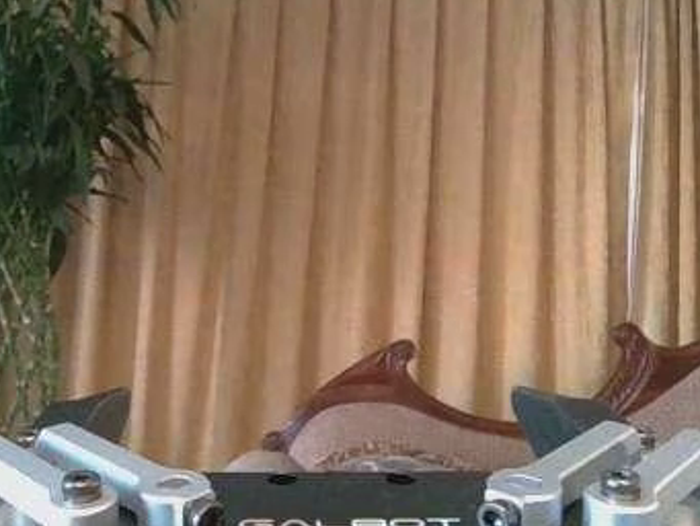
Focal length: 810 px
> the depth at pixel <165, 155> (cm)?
269.2 centimeters
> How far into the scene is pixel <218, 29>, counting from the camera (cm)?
270.1 centimeters
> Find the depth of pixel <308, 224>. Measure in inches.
104.8 inches
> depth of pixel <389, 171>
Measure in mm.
2649 millimeters
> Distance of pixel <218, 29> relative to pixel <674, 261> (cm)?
165.9 centimeters
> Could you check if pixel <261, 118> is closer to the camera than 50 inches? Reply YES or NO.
NO
